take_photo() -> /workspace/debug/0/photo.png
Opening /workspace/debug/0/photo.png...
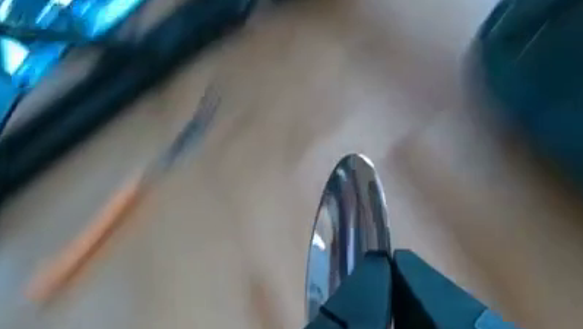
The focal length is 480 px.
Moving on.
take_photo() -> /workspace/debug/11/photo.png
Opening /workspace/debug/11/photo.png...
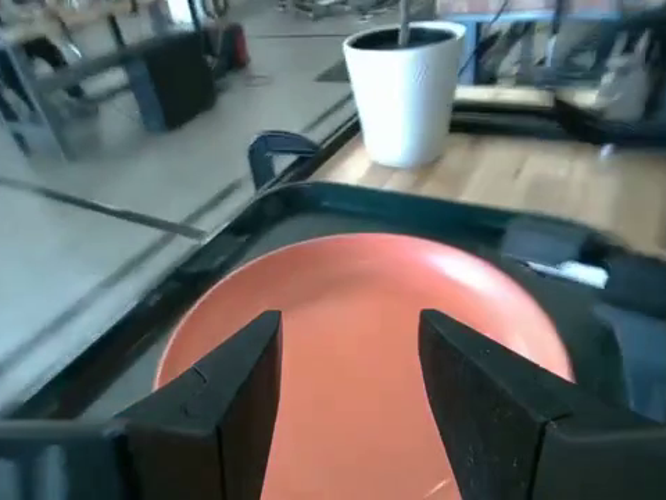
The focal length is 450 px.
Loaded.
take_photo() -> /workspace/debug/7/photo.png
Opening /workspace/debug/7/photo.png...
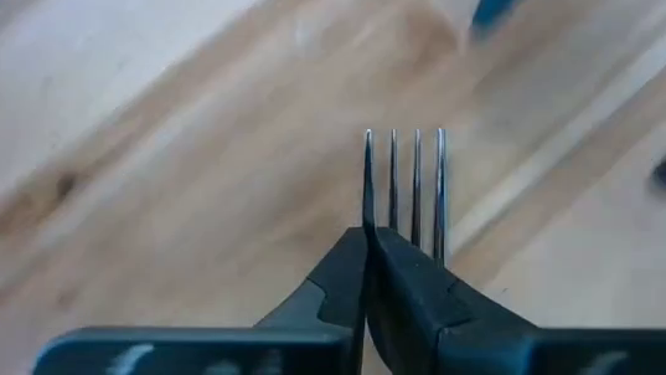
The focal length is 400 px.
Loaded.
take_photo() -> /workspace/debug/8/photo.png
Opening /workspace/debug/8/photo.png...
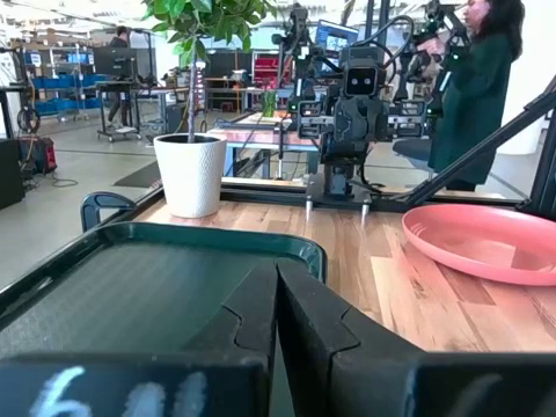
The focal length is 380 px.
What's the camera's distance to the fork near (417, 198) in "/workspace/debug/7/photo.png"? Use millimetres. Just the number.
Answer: 110
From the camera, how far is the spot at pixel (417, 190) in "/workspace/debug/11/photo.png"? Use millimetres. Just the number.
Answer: 505
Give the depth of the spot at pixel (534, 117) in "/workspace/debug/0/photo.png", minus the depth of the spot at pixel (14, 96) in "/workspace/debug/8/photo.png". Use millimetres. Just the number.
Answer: -4060
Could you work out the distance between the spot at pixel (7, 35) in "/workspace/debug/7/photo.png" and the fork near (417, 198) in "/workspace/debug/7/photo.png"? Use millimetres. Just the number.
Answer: 110
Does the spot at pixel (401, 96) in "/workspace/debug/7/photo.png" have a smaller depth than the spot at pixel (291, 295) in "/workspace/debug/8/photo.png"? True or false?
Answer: False
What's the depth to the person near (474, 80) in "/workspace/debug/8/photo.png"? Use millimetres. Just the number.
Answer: 1812
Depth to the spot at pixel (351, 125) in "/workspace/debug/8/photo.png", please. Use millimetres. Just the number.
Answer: 552
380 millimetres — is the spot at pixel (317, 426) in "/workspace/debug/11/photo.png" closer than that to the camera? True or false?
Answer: True
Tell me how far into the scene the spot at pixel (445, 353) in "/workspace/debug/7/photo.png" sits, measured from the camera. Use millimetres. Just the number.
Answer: 57
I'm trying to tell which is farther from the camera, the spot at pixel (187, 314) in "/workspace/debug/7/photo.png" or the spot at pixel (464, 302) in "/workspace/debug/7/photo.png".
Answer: spot at pixel (187, 314) in "/workspace/debug/7/photo.png"
